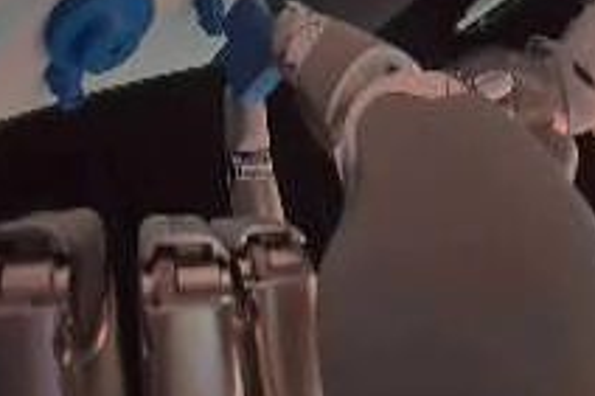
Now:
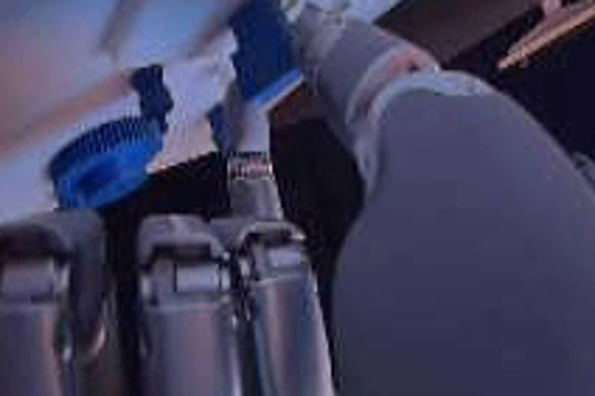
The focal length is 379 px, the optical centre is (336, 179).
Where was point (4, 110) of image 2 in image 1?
out of view
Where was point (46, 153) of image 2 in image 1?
[47, 4]
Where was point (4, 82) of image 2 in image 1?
out of view
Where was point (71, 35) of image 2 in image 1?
out of view
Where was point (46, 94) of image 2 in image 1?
out of view
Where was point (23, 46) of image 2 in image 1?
out of view
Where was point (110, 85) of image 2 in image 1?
out of view
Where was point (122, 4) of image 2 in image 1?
out of view
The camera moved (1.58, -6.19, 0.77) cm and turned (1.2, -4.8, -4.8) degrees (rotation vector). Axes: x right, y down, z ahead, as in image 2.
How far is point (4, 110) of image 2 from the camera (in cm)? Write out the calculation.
Match in image 1: out of view, so can't triangulate
Depth by eye ~ 9.5 cm
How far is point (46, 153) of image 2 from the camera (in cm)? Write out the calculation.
Match in image 1: (47, 4)
Lens distortion: too large to triangulate
Depth by eye ~ 14.1 cm
